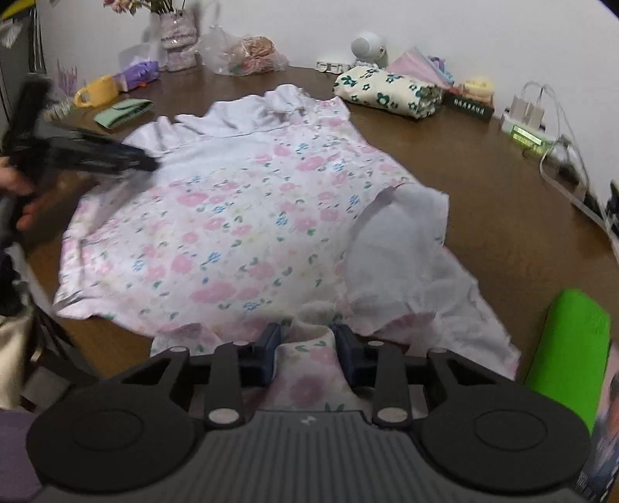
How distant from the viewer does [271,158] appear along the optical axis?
291 mm

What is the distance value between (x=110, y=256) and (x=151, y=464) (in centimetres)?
21.9

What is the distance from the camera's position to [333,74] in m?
0.63

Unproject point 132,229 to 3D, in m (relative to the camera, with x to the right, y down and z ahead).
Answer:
(-0.160, -0.031, 0.222)

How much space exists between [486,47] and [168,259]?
73.9cm

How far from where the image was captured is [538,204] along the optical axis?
28.9 cm

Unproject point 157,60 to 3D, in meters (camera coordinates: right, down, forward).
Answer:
(-0.576, -0.760, 0.766)

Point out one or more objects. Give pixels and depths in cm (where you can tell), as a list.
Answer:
- folded flower-print cloth (391, 91): 39.4 cm
- yellow mug (97, 91): 56.1 cm
- green roll (569, 341)
- brown round table (484, 186): 30.0 cm
- floral hem (310, 360)
- folded green cloth (124, 110): 43.5 cm

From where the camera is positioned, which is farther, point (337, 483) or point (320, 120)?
point (320, 120)

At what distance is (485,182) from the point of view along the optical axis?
30.6 centimetres

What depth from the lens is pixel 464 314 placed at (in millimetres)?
159

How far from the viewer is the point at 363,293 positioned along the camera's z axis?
16.8 centimetres

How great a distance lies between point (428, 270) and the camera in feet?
0.58

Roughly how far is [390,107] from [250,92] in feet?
0.93

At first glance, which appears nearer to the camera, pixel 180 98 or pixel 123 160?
pixel 123 160

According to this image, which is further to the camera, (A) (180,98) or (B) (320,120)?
(A) (180,98)

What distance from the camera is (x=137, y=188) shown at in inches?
10.33

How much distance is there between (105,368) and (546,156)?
0.69 metres
